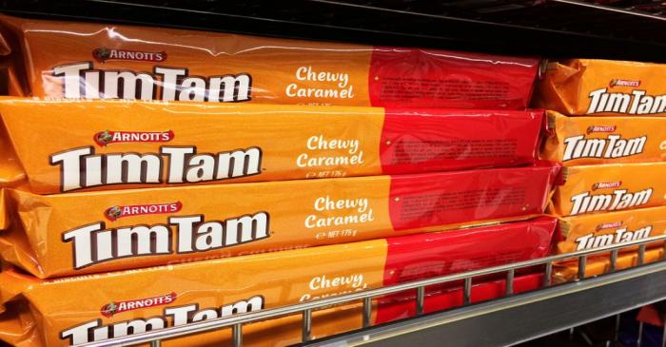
1. Give me the depth of the orange packaging near <610, 188>. Use cm. Return JSON.
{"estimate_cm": 57.2}
2. Give me the depth of the orange biscuit packet near <603, 264>. Use cm. Return JSON.
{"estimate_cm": 57.4}
3. Give me the depth of pixel <205, 190>. Use cm. Return JSON.
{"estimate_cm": 42.3}
